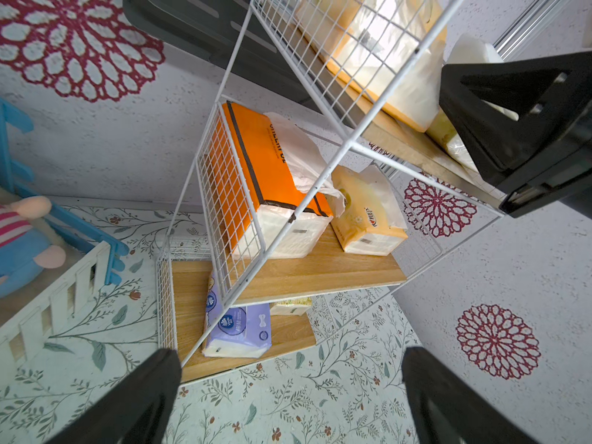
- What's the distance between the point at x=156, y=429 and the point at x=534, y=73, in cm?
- 26.6 cm
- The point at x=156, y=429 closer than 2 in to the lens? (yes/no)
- no
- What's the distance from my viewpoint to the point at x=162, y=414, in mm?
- 84 mm
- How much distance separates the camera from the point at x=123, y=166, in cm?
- 47.2 cm
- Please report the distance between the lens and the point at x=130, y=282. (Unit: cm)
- 41.3 cm
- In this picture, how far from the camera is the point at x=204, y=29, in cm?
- 25.9 cm
